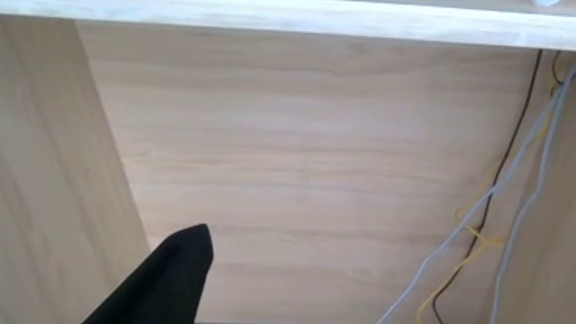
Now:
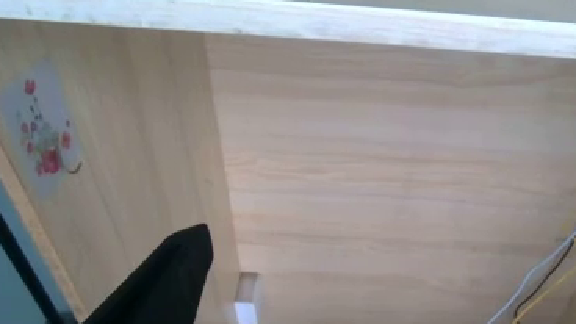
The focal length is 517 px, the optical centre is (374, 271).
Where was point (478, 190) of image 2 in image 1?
[375, 179]
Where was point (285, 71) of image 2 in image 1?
[162, 60]
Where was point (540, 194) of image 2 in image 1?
[439, 184]
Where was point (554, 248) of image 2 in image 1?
[463, 238]
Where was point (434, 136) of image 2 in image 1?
[321, 125]
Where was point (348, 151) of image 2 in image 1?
[238, 139]
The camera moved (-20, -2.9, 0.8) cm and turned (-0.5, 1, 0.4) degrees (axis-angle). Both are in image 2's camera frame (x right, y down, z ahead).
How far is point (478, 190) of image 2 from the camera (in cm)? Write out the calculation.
In image 1: (375, 179)
Lens distortion: small
Corrected for the turn = (375, 179) rotated by (0.5, -1, -0.4) degrees = (365, 174)
Parallax in x = 365 - 478 = -113 px
Pixels from centre = 365 - 374 = -9 px
Depth = (focal length * move right - pixels from centre * move ahead) / parallax = (517 * (-20) - (-9) * 0.8) / (-113) = (-10340 - (-7.2)) / (-113) = -10332.8 / (-113) = 91.4 cm
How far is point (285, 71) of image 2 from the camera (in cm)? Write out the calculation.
In image 1: (162, 60)
Lens distortion: small
Corrected for the turn = (162, 60) rotated by (0.5, -1, -0.4) degrees = (149, 55)
Parallax in x = 149 - 285 = -136 px
Pixels from centre = 149 - 374 = -225 px
Depth = (focal length * move right - pixels from centre * move ahead) / parallax = (517 * (-20) - (-225) * 0.8) / (-136) = (-10340 - (-180)) / (-136) = -10160 / (-136) = 74.7 cm
